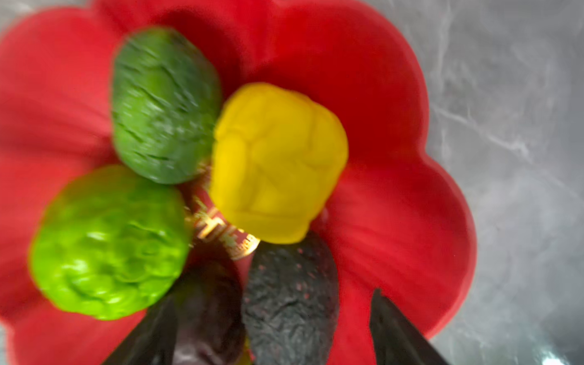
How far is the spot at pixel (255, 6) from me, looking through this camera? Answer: Somewhere near 11.7 centimetres.
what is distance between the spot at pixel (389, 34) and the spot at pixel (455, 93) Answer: Close to 7.8 centimetres.
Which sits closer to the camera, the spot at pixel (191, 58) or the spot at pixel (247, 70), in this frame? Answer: The spot at pixel (191, 58) is closer.
